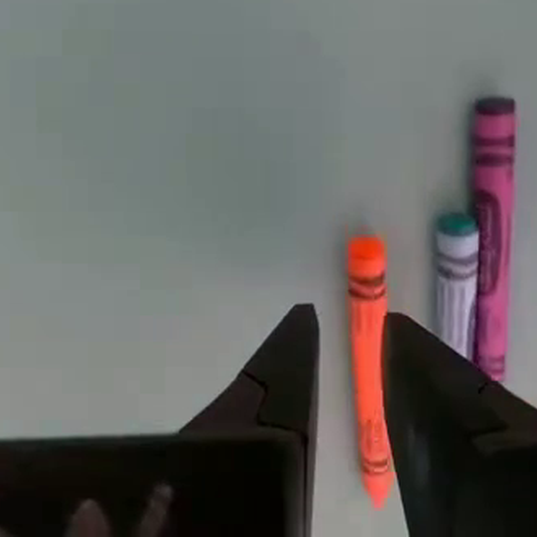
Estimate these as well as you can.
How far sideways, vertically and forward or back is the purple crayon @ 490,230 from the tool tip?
1.5 inches right, 0.4 inches up, 1.5 inches forward

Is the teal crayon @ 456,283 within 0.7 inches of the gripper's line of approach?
nope

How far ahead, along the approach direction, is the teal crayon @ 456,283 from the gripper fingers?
roughly 1.4 inches

